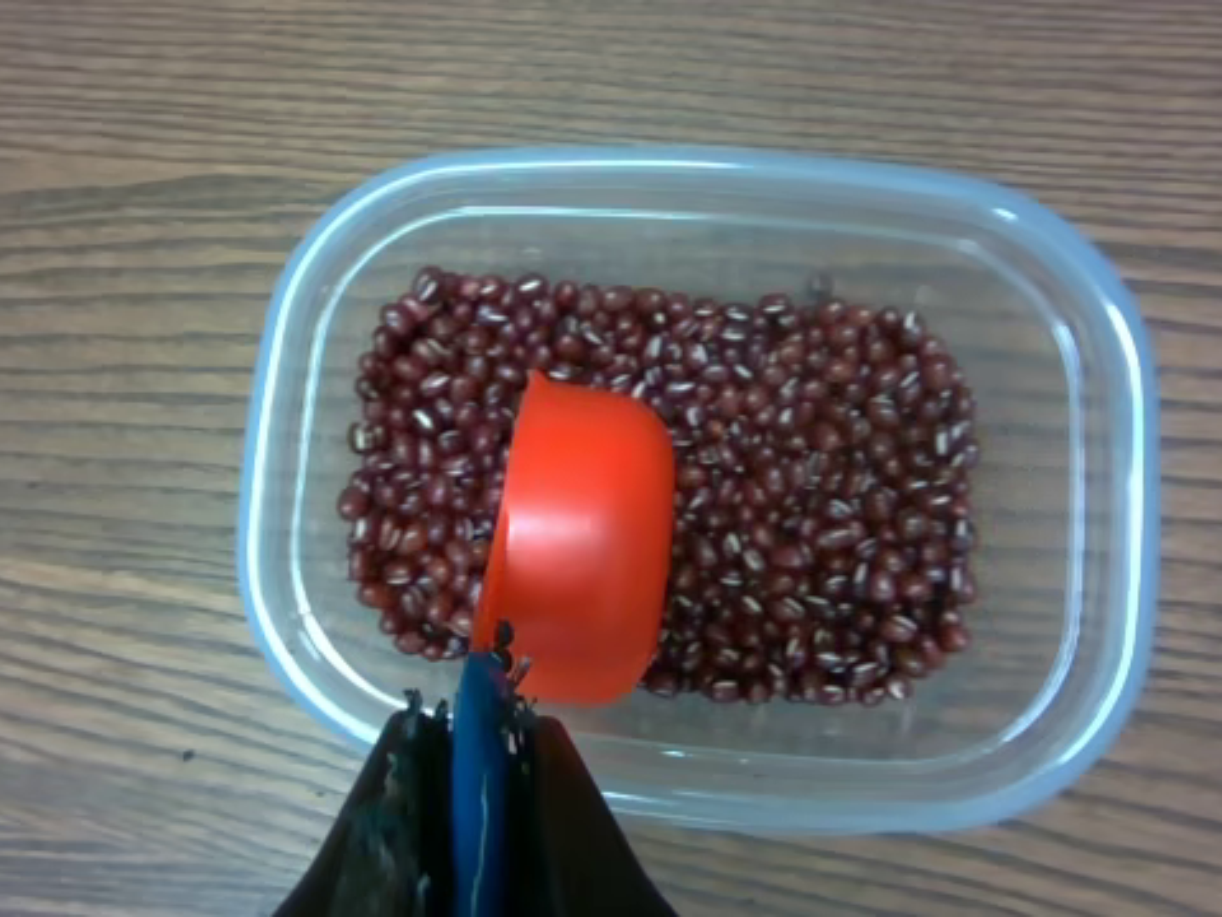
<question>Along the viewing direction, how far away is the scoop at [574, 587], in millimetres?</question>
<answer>around 138 millimeters</answer>
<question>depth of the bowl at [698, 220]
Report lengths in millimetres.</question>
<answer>around 157 millimeters</answer>
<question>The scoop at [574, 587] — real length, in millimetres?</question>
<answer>around 56 millimeters</answer>
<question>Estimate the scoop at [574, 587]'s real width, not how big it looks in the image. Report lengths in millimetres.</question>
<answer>around 31 millimeters</answer>
